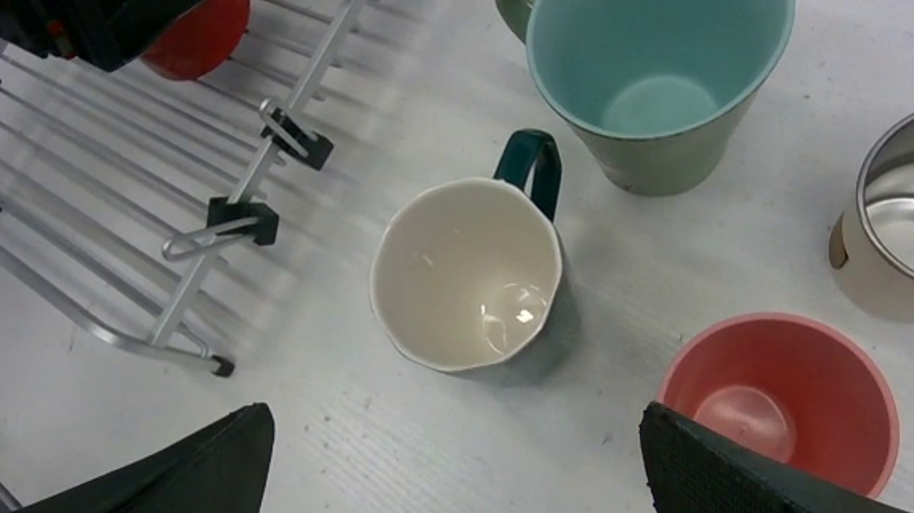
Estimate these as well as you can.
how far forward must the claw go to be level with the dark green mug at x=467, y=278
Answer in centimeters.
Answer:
About 15.2 centimeters.
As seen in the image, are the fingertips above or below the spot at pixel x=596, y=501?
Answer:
Above.
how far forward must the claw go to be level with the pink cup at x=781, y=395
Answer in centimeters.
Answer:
About 8.5 centimeters.
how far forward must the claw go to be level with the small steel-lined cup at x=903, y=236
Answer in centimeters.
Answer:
About 14.9 centimeters.
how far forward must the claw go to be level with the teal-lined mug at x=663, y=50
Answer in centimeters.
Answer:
About 24.1 centimeters.
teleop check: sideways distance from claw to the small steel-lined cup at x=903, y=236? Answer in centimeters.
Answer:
22.0 centimeters to the right.
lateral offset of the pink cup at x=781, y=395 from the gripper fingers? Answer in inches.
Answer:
6.1 inches to the right.
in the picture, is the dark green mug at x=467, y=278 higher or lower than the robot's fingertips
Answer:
Higher.
